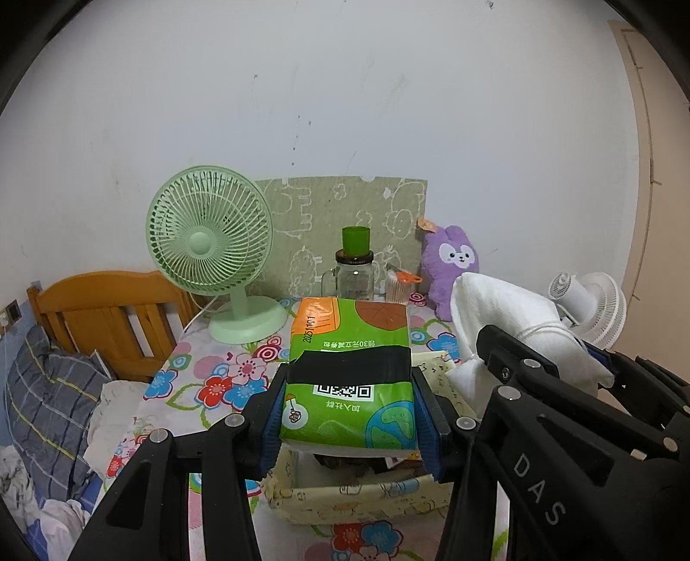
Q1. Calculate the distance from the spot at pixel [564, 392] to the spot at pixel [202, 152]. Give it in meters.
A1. About 0.664 meters.

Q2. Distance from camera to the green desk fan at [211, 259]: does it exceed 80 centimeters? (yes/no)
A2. no

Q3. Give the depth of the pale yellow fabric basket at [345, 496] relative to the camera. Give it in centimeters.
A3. Looks like 14.7 centimeters.

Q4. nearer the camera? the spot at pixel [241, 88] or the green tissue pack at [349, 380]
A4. That would be the green tissue pack at [349, 380].

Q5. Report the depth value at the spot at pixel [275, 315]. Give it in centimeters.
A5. About 52.6 centimeters from the camera.

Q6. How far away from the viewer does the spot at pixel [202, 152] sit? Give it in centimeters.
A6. I'd say 45.8 centimeters.

